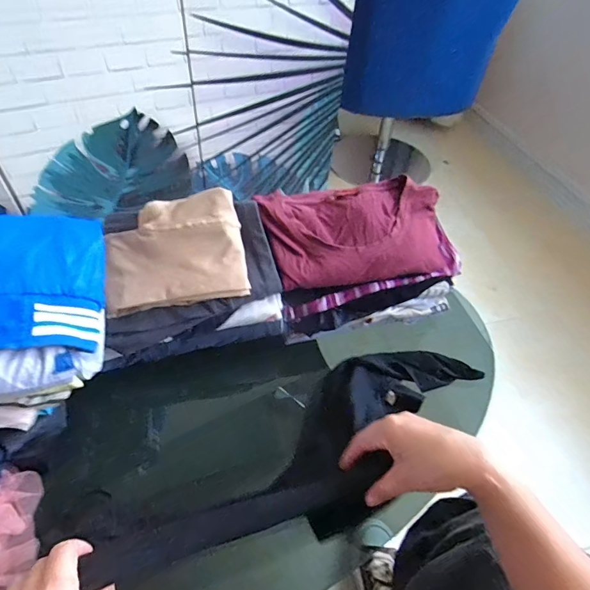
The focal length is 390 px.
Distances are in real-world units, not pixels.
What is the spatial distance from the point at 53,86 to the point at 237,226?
51.4 centimetres

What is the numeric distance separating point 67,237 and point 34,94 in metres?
0.476

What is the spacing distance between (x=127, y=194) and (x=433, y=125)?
160.3cm

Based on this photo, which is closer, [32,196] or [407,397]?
[407,397]

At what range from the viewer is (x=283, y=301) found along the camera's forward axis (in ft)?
1.927

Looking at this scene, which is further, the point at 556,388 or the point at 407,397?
the point at 556,388

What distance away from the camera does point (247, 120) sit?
987 mm

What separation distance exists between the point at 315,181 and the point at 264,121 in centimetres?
27.5

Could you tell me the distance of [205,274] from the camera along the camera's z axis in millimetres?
510

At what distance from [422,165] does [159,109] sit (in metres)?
1.853

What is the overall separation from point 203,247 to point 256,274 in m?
0.082

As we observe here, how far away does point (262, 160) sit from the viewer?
1094mm

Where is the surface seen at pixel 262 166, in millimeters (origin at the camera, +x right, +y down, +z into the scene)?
(-92, -366, 1110)

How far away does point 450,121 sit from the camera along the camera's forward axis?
1.946m

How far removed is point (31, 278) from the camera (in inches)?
15.61

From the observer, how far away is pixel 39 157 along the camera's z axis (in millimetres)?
799

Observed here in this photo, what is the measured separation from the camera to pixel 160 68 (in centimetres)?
80.4

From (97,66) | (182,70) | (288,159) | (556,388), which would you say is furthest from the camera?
(556,388)

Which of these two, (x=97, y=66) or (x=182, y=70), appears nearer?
(x=97, y=66)

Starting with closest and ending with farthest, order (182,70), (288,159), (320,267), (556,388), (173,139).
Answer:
1. (320,267)
2. (182,70)
3. (173,139)
4. (288,159)
5. (556,388)

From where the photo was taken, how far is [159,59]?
2.592 ft

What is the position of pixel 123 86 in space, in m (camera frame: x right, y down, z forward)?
(-0.347, -0.424, 0.788)

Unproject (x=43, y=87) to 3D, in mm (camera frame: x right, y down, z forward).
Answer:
(-468, -385, 723)
